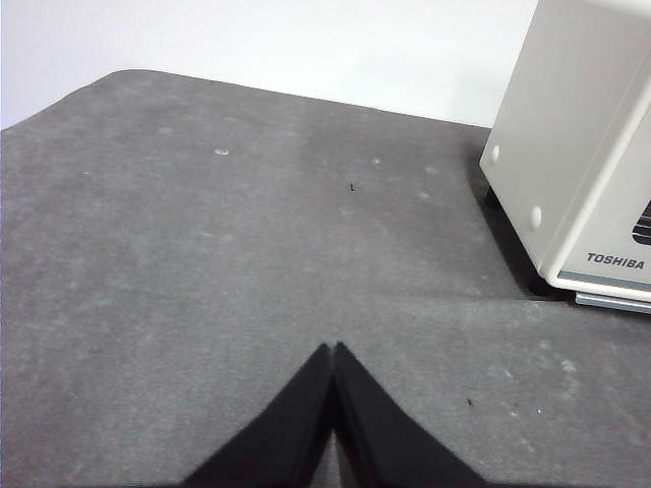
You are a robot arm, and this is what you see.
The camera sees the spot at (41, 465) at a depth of 8 inches.
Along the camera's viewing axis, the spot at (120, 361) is 10 inches out.
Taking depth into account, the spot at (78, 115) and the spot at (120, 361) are 15 inches apart.
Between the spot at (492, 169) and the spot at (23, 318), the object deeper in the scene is the spot at (492, 169).
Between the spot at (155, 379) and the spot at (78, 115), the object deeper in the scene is the spot at (78, 115).
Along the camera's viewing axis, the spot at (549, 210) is 13 inches out.
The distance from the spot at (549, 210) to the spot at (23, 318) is 14 inches.
